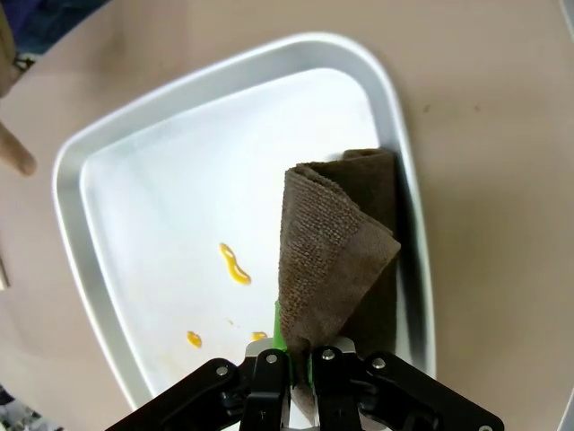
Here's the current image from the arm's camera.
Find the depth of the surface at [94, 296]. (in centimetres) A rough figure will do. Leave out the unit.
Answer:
27
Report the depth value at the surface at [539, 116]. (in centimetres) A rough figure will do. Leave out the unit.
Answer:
15
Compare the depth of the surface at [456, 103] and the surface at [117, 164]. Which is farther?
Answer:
surface at [117, 164]
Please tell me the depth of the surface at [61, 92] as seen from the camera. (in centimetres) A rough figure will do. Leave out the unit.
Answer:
26
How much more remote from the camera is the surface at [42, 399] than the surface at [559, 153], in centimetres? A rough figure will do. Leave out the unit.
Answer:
31
